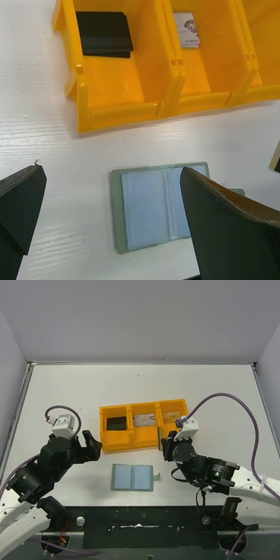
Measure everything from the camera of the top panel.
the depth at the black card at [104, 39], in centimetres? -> 33.5 cm
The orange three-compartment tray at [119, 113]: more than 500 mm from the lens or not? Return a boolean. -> false
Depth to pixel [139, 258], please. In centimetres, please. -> 32.8 cm
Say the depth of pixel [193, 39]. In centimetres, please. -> 40.5 cm
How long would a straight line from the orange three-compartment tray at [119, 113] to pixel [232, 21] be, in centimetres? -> 20.6 cm
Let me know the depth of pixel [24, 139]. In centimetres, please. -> 28.7 cm
